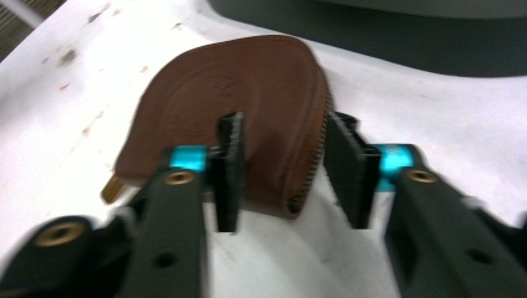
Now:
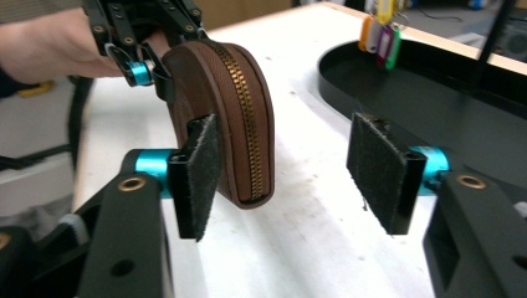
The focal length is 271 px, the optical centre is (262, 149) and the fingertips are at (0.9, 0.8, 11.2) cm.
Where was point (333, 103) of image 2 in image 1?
[234, 14]
